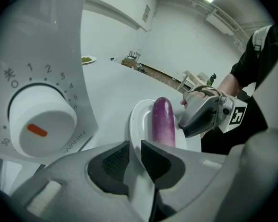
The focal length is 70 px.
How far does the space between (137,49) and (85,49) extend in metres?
2.204

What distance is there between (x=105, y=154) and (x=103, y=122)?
3.30 inches

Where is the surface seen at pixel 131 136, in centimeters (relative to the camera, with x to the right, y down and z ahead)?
(-1.3, 4.7, 12.8)

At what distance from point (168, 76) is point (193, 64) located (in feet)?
3.846

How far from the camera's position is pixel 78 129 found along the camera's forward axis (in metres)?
0.062

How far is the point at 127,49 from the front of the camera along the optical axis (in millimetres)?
1807

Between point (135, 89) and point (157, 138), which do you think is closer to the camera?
point (157, 138)

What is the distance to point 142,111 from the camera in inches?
6.64

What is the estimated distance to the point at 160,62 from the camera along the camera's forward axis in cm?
253.3

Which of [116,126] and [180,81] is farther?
[180,81]

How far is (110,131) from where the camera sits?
0.130 metres

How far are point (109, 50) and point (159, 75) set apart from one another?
2140 millimetres

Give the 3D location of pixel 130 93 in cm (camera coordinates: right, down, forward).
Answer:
(-2.6, -5.3, 21.5)

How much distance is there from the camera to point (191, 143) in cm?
16.5

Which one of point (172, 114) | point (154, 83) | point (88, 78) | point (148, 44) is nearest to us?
point (172, 114)

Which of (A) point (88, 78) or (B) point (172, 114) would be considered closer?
(B) point (172, 114)

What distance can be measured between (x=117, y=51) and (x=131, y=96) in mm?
2083

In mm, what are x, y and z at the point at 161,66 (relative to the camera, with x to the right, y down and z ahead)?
(988, -1878, 2634)

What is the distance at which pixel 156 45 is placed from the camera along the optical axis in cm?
213.4

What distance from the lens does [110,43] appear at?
1.116 m

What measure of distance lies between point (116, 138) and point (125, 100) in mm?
104

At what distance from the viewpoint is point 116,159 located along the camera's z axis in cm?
7.5

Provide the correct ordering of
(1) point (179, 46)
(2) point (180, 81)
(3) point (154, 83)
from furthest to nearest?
(2) point (180, 81) → (1) point (179, 46) → (3) point (154, 83)
